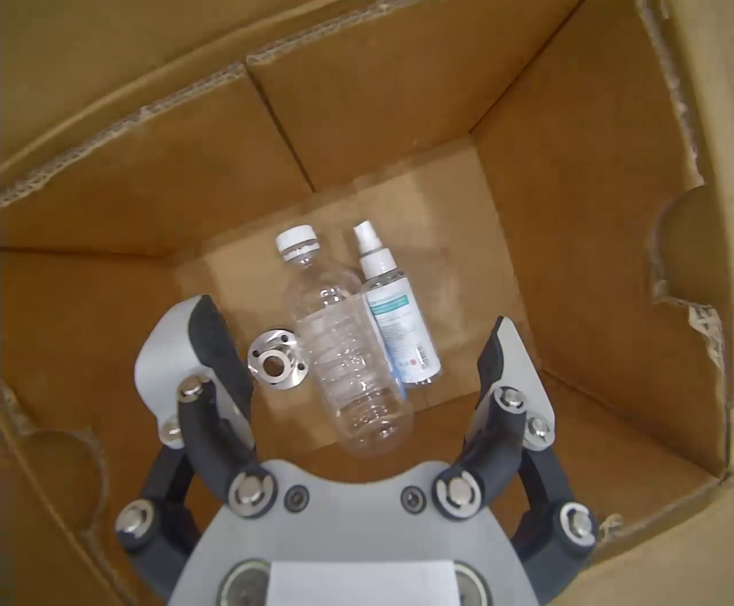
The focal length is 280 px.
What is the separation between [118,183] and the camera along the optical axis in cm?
11.8

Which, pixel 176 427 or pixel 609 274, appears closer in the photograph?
pixel 176 427

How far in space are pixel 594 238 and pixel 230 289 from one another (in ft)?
0.85

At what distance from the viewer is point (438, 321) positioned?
0.24 m

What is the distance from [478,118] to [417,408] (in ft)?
0.79

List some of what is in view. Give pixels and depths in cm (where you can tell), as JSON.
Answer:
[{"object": "spray bottle", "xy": [395, 310], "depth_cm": 19.5}, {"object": "metal flange", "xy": [278, 364], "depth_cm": 23.5}, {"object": "clear bottle", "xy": [350, 367]}]

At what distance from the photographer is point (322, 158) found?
0.564 feet

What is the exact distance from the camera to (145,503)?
6.6cm

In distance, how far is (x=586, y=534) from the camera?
0.06m

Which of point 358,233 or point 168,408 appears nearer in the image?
point 168,408

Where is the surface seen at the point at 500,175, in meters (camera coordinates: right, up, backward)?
(0.110, 0.101, -0.208)

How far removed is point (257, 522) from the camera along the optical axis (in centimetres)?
5.7

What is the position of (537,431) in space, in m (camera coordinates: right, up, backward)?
(0.052, -0.036, -0.077)

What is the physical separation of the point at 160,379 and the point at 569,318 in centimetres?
23.6

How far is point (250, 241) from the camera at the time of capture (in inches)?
9.13

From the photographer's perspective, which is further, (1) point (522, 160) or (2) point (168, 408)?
(1) point (522, 160)

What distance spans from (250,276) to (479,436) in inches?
8.45

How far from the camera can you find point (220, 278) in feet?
0.78
